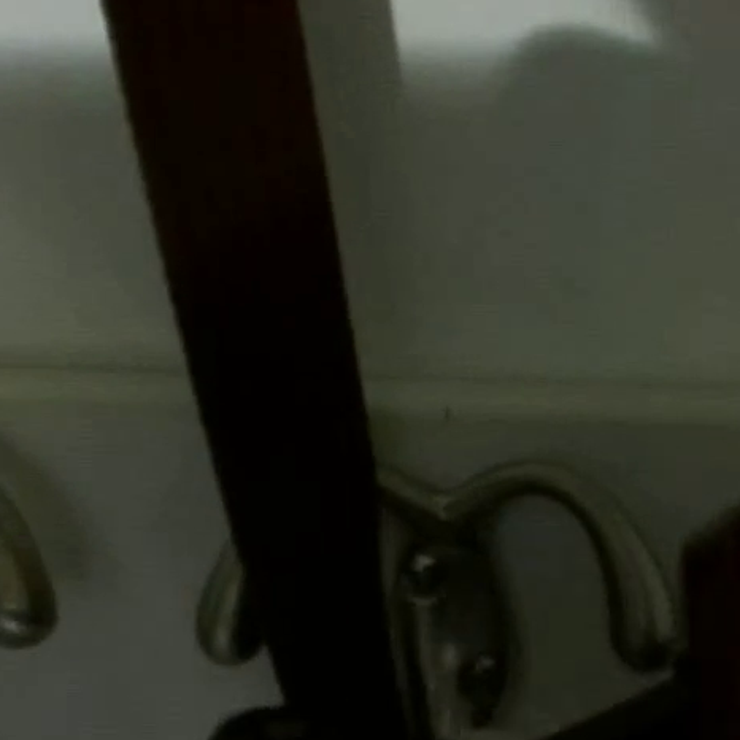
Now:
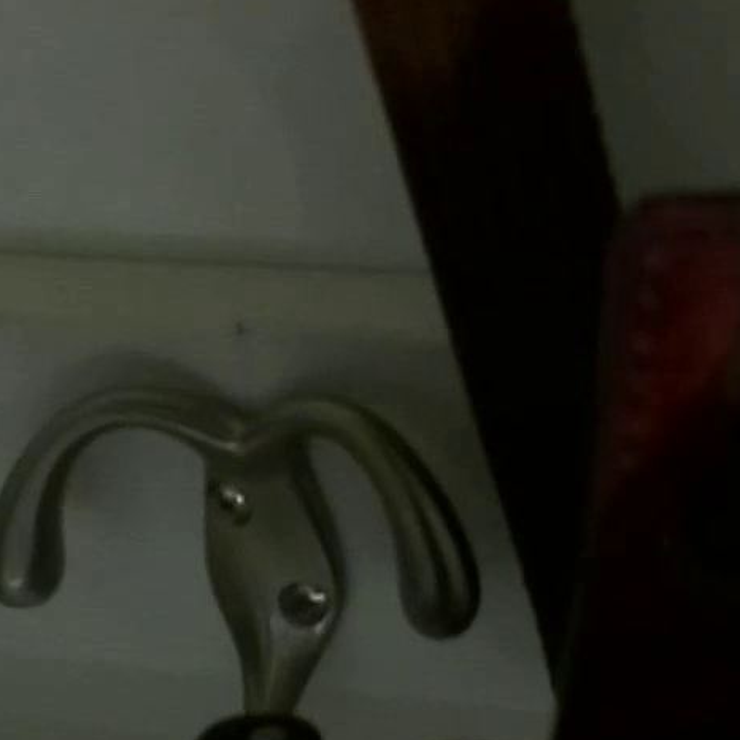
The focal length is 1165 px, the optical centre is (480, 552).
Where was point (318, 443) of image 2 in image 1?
[517, 507]
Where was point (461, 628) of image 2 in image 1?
[663, 665]
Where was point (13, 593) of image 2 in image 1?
[221, 650]
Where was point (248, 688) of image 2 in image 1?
out of view
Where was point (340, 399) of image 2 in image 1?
[545, 462]
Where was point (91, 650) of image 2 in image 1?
out of view
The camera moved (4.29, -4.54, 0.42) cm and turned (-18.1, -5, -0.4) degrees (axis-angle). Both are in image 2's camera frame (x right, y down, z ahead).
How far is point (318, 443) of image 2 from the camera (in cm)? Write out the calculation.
Same point in image 1: (517, 507)
Lens distortion: small
Without the rotation = (517, 507) rotated by (18.1, 5, 0.4) degrees = (628, 119)
Shift in y = 119 − 443 = -324 px
Pixels from centre = 119 − 552 = -433 px
Depth = (focal length × move down − pixels from centre × move ahead) ÷ shift = (1165 × (-4.54) − (-433) × 0.42) ÷ (-324) = (-5289.1 − (-181.86)) ÷ (-324) = -5107.24 ÷ (-324) = 15.8 cm
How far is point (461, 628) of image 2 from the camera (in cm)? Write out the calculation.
Same point in image 1: (663, 665)
Lens distortion: small
Without the rotation = (663, 665) rotated by (18.1, 5, 0.4) degrees = (775, 293)
Shift in y = 293 − 628 = -335 px
Pixels from centre = 293 − 552 = -259 px
Depth = (focal length × move down − pixels from centre × move ahead) ÷ shift = (1165 × (-4.54) − (-259) × 0.42) ÷ (-335) = (-5289.1 − (-108.78)) ÷ (-335) = -5180.32 ÷ (-335) = 15.5 cm
